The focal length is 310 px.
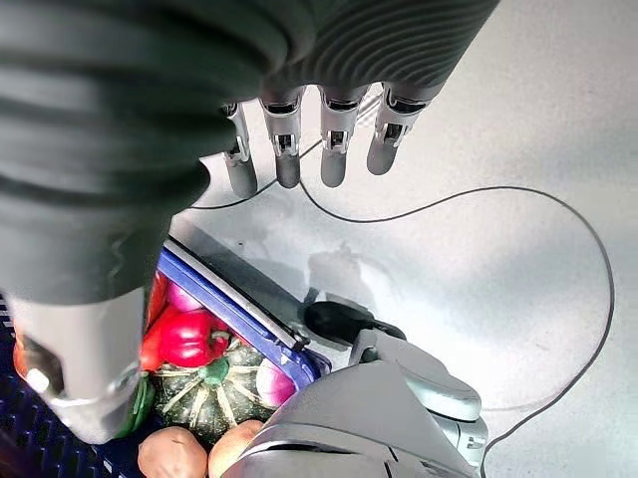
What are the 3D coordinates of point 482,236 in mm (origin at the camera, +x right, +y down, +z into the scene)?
(350, -33, 617)

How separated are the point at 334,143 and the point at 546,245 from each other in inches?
24.58

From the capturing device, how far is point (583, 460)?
0.576m

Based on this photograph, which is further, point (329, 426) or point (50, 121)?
point (329, 426)

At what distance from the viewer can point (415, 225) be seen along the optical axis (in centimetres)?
63.4

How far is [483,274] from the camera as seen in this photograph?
0.611 metres

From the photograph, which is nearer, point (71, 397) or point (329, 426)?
point (71, 397)

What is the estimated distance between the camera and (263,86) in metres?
0.078

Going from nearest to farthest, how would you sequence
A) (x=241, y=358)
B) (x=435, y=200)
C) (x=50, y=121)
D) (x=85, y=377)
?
(x=50, y=121) < (x=85, y=377) < (x=241, y=358) < (x=435, y=200)

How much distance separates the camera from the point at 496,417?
1.954 ft

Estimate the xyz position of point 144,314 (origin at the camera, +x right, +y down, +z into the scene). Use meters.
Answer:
(-0.037, 0.014, 0.073)

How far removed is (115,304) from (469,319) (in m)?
0.660

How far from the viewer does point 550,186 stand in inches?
24.08

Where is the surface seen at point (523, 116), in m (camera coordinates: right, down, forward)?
(0.439, -0.274, 0.632)

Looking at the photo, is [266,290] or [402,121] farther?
[266,290]

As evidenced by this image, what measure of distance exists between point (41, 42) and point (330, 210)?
2.064 ft

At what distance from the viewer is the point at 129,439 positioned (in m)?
0.442

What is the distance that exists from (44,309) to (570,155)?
2.683 ft

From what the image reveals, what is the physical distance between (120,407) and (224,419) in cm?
44.7

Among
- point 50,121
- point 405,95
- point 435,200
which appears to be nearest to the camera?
point 50,121

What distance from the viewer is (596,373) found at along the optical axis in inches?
22.77

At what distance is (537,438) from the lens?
58.7 cm

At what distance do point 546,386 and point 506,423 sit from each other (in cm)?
10.0
